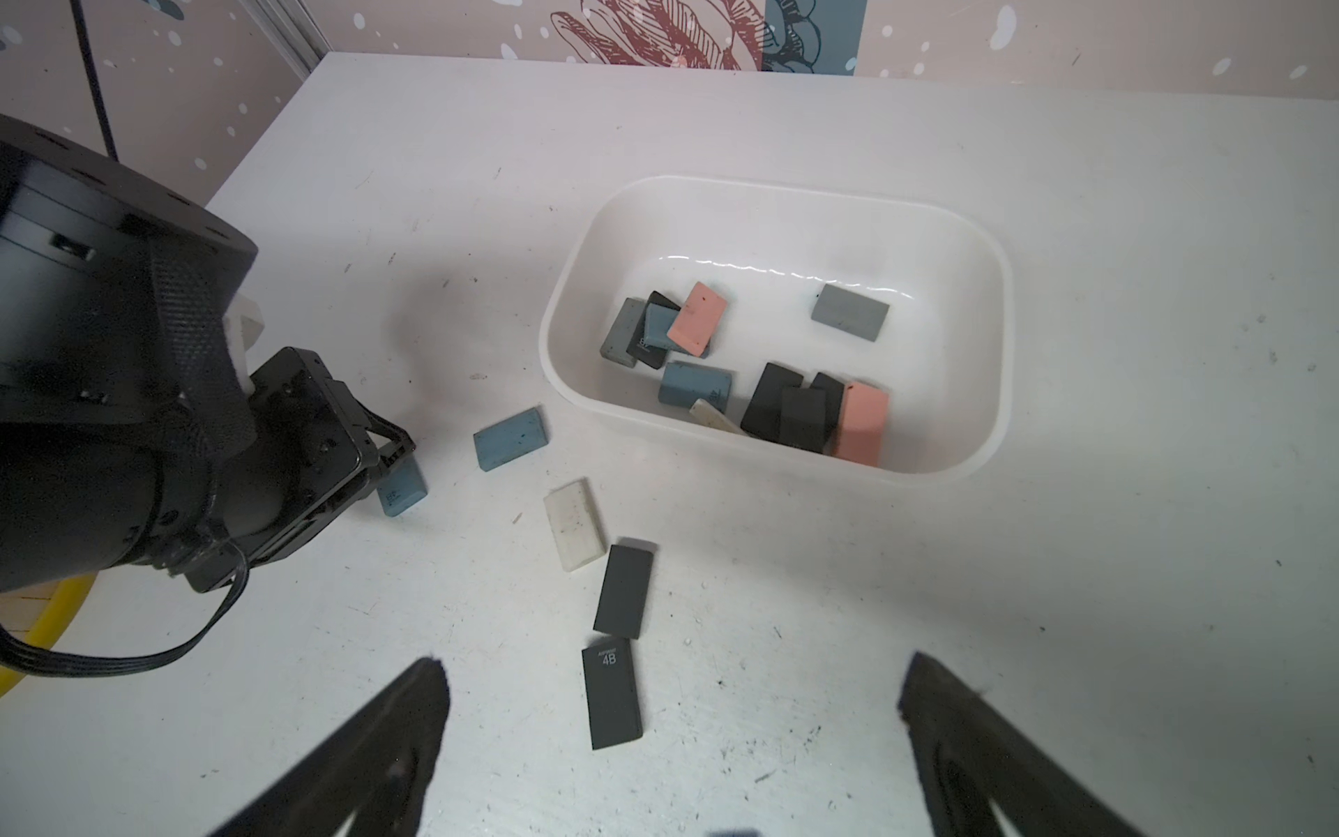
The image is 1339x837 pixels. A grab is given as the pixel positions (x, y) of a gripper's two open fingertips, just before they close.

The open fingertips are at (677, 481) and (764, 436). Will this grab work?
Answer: No

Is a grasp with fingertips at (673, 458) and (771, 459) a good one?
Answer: No

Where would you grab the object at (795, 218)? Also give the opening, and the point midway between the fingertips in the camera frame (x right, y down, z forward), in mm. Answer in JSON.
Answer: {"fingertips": [[710, 508], [732, 412]], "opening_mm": 53, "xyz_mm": [28, 22, 257]}

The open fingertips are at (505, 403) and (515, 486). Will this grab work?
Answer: Yes

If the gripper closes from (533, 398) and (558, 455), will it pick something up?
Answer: No

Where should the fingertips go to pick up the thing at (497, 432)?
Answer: [[505, 412], [522, 474]]

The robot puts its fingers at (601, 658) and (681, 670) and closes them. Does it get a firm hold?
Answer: No

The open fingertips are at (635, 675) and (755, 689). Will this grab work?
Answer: No

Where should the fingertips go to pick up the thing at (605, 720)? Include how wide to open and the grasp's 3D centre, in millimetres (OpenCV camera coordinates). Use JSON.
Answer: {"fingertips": [[570, 637], [661, 643]], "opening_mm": 52, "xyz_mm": [-31, 117, 261]}

